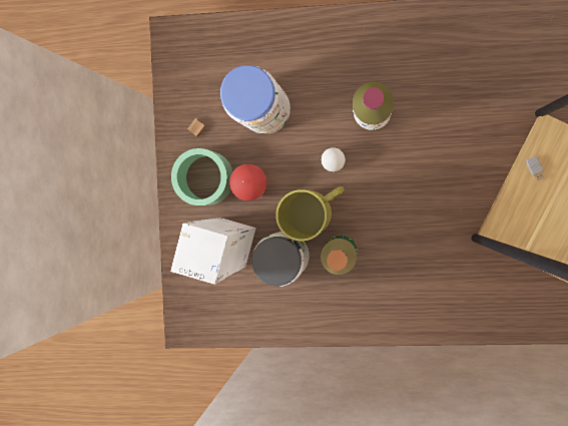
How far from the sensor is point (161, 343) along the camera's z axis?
74.25 inches

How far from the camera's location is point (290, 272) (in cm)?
84.1

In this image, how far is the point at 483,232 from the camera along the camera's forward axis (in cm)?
87.6

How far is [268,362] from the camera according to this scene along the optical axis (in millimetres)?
1570

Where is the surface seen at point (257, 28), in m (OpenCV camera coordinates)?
(-0.044, -0.319, 0.938)

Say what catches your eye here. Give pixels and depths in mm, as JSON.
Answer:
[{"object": "jar", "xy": [279, 260], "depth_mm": 843}, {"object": "bottle", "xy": [373, 105], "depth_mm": 781}, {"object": "box", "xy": [212, 249], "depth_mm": 762}, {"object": "USB stick", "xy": [535, 167], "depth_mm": 852}]

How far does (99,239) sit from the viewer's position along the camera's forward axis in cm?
138.6

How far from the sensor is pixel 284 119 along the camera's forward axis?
90.3cm

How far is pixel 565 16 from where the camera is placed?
85.9 cm

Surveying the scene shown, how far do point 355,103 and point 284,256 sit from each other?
26.0 centimetres

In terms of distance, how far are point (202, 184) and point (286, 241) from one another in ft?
0.694

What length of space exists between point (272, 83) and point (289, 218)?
0.808 feet

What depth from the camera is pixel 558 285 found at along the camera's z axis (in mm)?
872

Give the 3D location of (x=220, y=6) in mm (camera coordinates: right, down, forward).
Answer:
(-209, -689, 1819)
